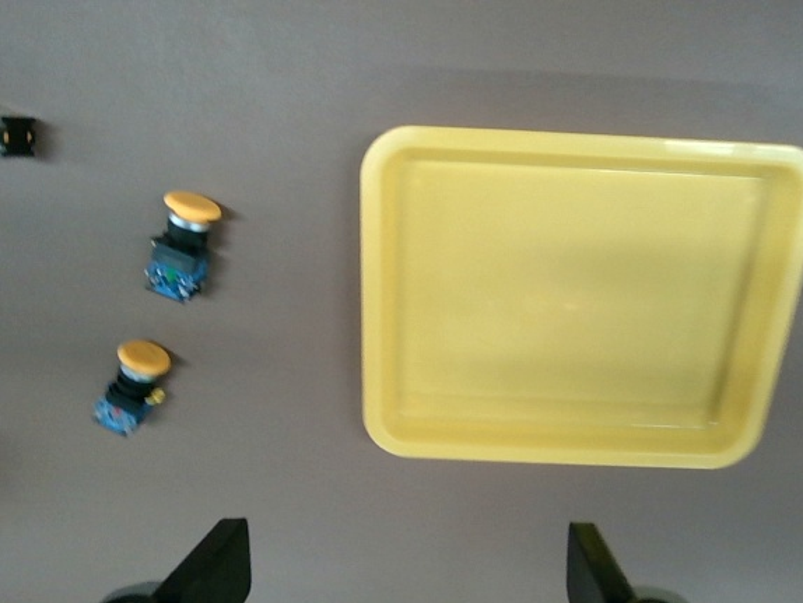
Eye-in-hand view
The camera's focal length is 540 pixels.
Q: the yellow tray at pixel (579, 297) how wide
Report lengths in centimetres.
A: Side to side, the width of the yellow tray at pixel (579, 297) is about 33.5 centimetres.
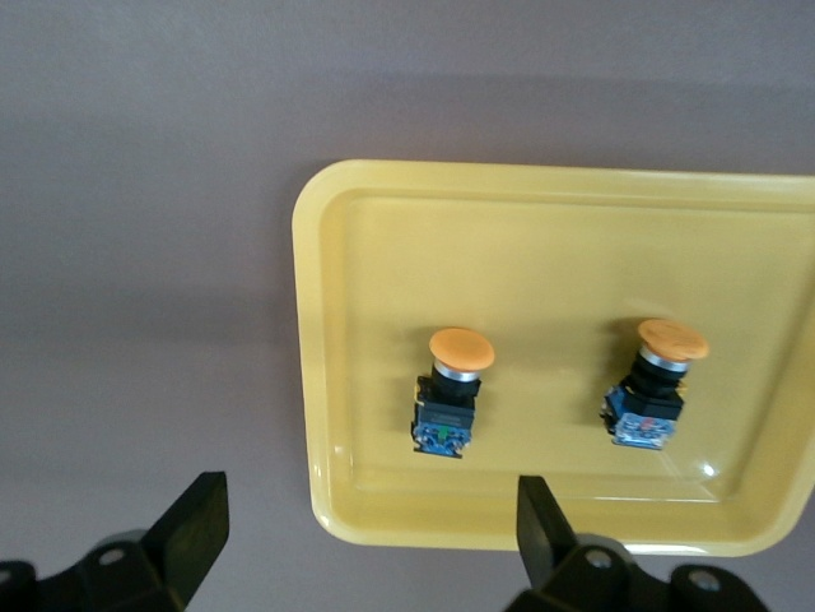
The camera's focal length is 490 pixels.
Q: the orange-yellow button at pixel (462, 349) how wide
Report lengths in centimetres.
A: Side to side, the width of the orange-yellow button at pixel (462, 349) is about 3.8 centimetres.
